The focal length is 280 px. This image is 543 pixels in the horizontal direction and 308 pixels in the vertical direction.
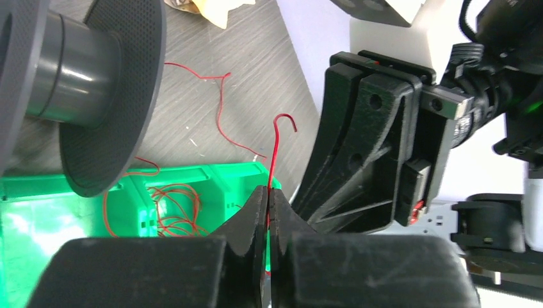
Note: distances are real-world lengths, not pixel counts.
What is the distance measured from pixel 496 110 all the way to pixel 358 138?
0.346 feet

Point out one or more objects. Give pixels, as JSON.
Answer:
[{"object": "red cable", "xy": [275, 147]}]

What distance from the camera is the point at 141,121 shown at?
0.182 metres

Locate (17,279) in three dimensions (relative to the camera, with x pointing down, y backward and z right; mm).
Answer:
(120, -268, -248)

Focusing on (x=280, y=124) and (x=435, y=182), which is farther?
(x=280, y=124)

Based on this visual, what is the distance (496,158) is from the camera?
0.656 meters

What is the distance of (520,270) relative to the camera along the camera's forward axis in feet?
1.120

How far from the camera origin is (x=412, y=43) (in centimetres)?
13.3

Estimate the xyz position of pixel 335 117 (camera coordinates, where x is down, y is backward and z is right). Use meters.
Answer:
(-0.022, -0.156, 0.036)

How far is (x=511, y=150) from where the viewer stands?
0.192m

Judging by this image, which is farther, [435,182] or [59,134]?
[59,134]

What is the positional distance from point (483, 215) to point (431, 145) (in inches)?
12.39

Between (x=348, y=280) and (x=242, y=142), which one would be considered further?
(x=242, y=142)

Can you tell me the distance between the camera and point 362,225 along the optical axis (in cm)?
18.4

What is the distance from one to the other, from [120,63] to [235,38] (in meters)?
0.338

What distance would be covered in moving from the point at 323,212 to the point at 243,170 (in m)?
0.312

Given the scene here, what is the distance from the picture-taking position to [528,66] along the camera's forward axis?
0.151 m

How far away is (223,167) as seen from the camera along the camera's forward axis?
0.439 metres
